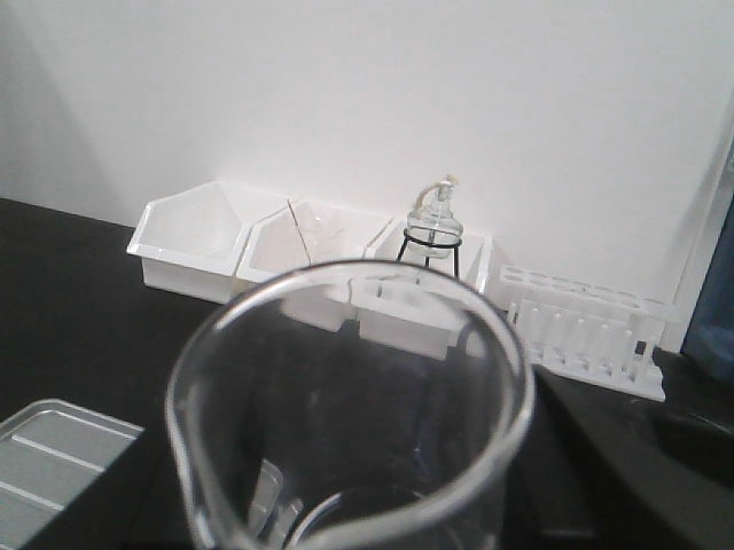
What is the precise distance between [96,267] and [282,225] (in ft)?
0.914

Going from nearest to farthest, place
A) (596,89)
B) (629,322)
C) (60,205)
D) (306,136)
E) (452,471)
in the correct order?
(452,471) < (629,322) < (596,89) < (306,136) < (60,205)

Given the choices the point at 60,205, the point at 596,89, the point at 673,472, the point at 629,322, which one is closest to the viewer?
the point at 673,472

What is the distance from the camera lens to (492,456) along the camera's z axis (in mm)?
83

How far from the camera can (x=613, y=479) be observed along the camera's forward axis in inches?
2.94

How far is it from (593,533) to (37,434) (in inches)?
20.48

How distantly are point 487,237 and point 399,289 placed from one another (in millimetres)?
769

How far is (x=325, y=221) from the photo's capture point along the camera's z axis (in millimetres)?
873

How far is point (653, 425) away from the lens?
0.640 metres

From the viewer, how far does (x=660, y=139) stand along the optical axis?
77.2 cm

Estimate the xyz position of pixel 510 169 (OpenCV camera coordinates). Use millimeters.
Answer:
(211, -129, 832)

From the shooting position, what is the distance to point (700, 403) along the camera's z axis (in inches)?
27.35

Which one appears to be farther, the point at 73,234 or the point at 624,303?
the point at 73,234

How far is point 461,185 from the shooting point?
2.809ft

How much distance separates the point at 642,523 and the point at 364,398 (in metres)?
0.059

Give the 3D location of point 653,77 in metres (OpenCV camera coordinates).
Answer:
(0.377, -0.237, 0.753)

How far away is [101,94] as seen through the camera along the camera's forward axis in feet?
3.165

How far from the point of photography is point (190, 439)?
88 mm

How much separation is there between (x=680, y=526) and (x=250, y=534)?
2.11 inches

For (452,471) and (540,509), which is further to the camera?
(452,471)

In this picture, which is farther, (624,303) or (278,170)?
(278,170)

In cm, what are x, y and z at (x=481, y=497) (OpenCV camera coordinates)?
(1.6, 3.4, 8.0)

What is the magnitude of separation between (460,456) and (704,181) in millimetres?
814
